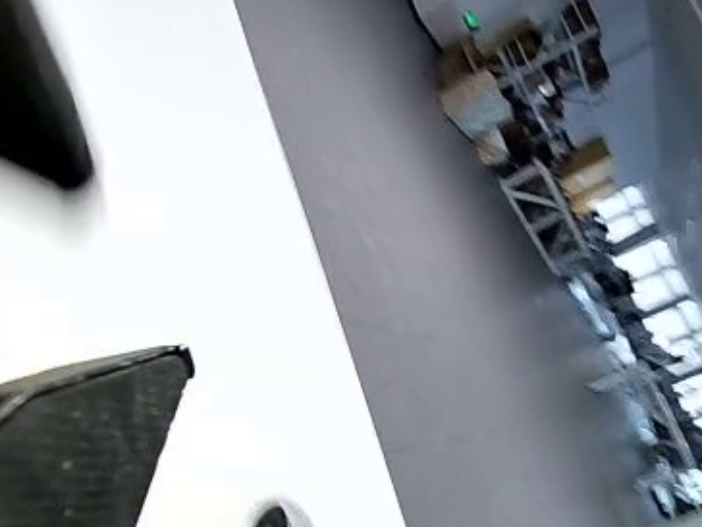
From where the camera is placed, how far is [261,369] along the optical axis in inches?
14.55

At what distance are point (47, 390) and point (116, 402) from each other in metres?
0.01

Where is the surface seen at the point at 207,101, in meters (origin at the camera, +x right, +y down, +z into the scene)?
(-0.102, -0.117, 0.477)

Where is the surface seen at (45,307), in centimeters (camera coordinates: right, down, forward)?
(-12.6, 2.0, 27.5)

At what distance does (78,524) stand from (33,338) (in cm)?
21.0

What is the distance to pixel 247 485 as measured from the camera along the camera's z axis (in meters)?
0.31

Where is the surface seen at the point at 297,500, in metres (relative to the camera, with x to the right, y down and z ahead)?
(-0.031, 0.137, 0.337)

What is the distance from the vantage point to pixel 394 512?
1.328 feet

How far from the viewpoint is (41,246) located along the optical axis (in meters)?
0.29

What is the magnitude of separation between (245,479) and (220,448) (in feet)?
0.07

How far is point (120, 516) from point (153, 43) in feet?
1.40

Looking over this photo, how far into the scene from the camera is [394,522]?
399 mm

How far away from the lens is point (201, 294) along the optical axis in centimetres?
36.3

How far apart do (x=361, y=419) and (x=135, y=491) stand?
0.35m

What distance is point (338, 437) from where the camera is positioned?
39.8cm

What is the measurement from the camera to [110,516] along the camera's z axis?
8.0 cm

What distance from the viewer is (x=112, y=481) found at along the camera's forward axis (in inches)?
3.20

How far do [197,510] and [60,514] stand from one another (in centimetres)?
22.9
